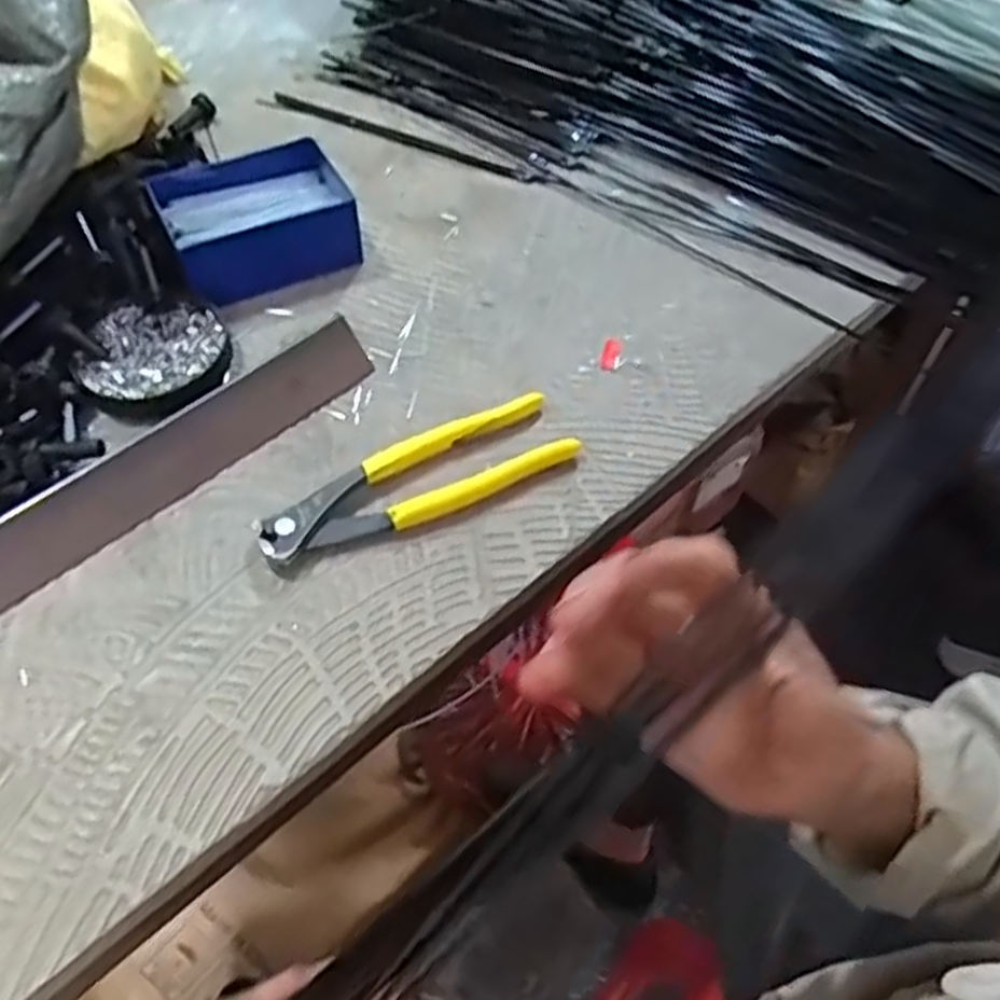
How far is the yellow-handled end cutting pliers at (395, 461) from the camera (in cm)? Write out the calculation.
Edge pixels: (270, 561), (579, 439)
Actual size parallel to the image plane ≈ 16.5 cm
Apparent size = √((579 − 270)² + (561 − 439)²) = 332 px
Focal length ≈ 860 px
Depth = focal length × actual size ÷ apparent size = 860 × 16.5 ÷ 332 = 42.7 cm
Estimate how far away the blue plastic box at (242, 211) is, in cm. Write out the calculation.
Edge pixels: (175, 247), (351, 192)
Actual size parallel to the image plane ≈ 11.4 cm
Apparent size = √((351 − 175)² + (247 − 192)²) = 184 px
Depth = focal length × actual size ÷ apparent size = 860 × 11.4 ÷ 184 = 53.3 cm
